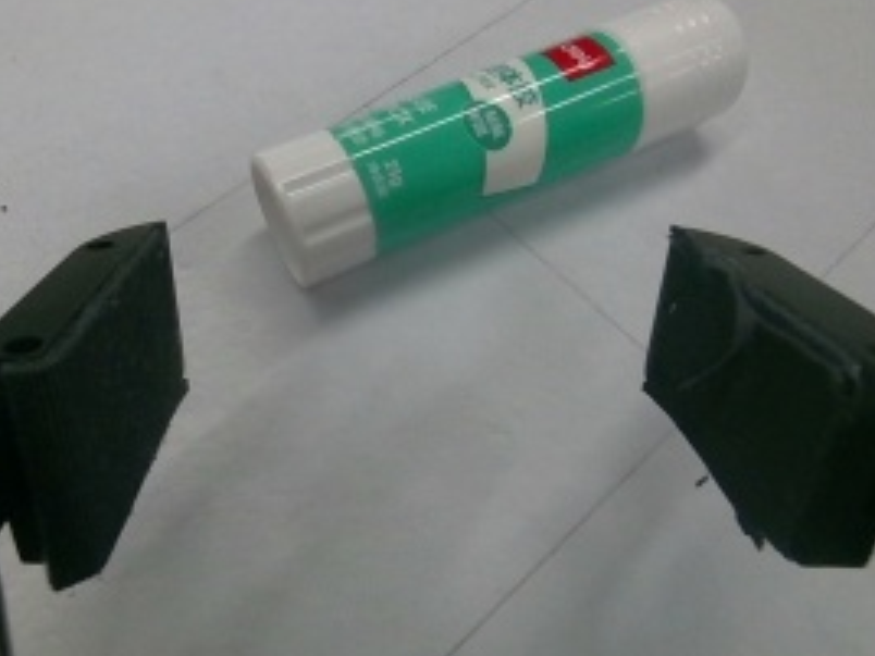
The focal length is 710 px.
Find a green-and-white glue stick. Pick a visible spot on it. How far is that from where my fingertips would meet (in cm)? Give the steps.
Where the fingertips would meet: at (400, 309), depth ≈ 10.8 cm
Green-and-white glue stick: at (377, 181), depth ≈ 12.2 cm
Forward = object depth - fingertip depth = 12.2 - 10.8 = 1.4 cm
Right of the fingertips ≈ -0.3 cm
Down from the fingertips ≈ -2.3 cm
Distance = √(forward² + right² + down²) = √(1.4² + (-0.3)² + (-2.3)²) = 2.7 cm
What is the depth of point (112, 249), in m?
0.093
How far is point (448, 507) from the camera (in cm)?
11.9
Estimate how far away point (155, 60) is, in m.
0.163
